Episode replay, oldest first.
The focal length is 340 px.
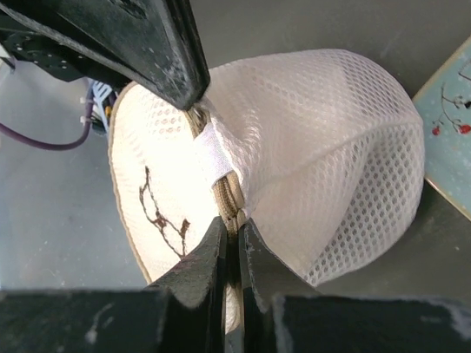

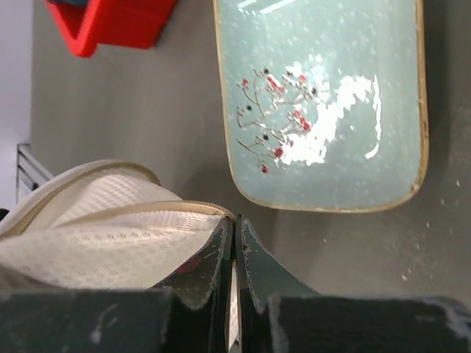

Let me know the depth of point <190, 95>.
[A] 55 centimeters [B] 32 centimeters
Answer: [B]
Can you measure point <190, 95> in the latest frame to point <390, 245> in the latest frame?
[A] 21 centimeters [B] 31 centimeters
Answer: [A]
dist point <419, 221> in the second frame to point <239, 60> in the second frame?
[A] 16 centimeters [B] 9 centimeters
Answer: [A]
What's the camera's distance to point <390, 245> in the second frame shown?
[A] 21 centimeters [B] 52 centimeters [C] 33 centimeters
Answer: [A]
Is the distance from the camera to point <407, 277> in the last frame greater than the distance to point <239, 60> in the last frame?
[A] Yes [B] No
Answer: [B]
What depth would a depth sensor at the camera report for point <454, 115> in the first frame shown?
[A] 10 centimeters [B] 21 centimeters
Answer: [B]
